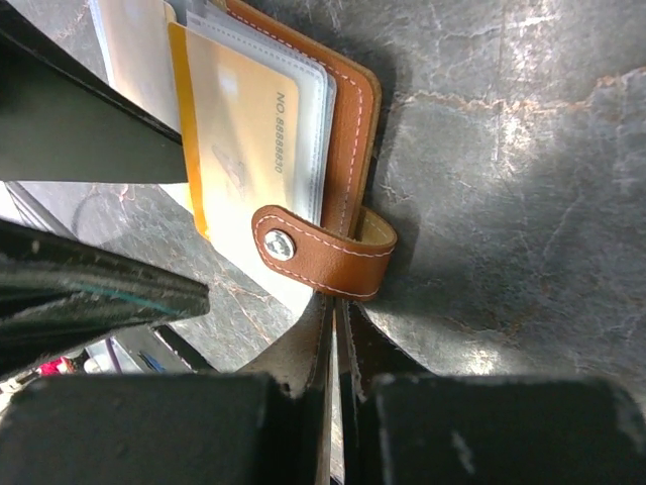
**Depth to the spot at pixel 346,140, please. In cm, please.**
The camera is 10.7 cm from the spot at pixel 346,140.

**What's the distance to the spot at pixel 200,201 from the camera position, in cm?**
17.0 cm.

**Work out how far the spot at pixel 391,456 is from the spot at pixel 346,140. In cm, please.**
I'd say 8.6 cm.

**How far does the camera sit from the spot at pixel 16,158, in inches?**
Somewhere near 6.1 in.

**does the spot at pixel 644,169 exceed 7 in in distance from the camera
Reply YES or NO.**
NO.

